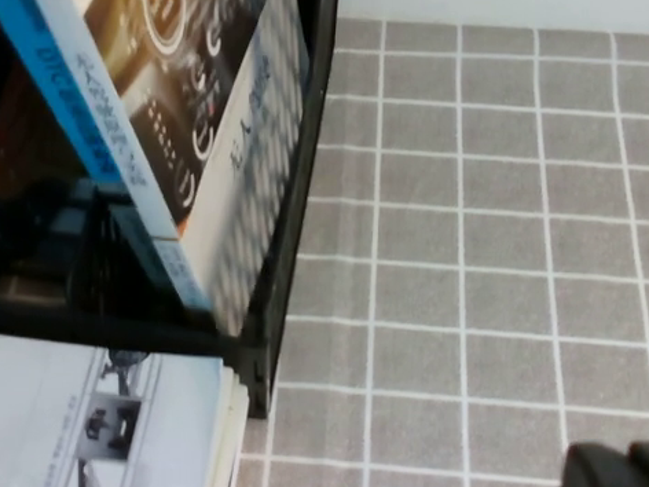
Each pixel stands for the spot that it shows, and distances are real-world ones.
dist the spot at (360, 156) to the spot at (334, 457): 19 centimetres
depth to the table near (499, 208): 49 centimetres
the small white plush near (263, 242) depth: not found
